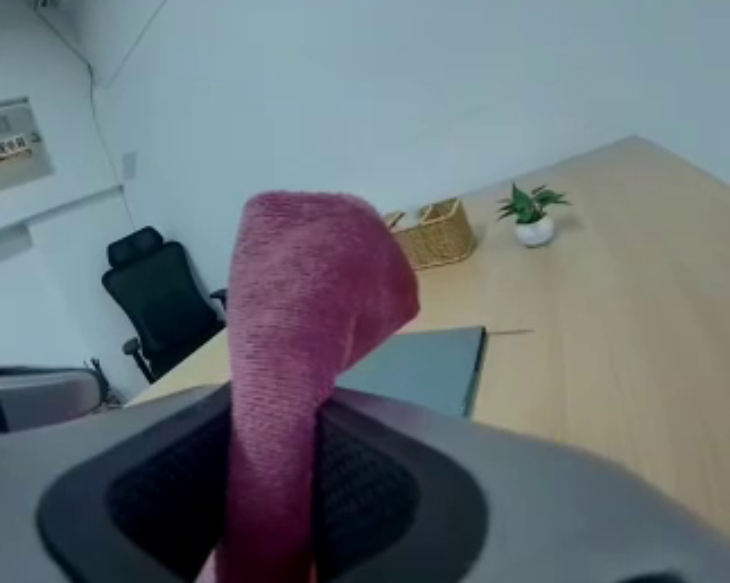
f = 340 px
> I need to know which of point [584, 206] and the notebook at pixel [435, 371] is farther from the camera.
Measured from the camera, the farther of point [584, 206] and the notebook at pixel [435, 371] is point [584, 206].
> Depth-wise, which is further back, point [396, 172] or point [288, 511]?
Comparing point [288, 511] and point [396, 172], the more distant object is point [396, 172].
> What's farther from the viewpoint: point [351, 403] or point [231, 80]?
Between point [351, 403] and point [231, 80], the object deeper in the scene is point [231, 80].
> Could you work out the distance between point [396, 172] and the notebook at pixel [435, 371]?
A string stretched from point [396, 172] to the notebook at pixel [435, 371] would measure 0.953 m.
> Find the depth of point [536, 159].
From the lens, point [536, 159] is about 1.000 m away.
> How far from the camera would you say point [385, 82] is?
The distance between the lens and point [385, 82] is 1.043 m.
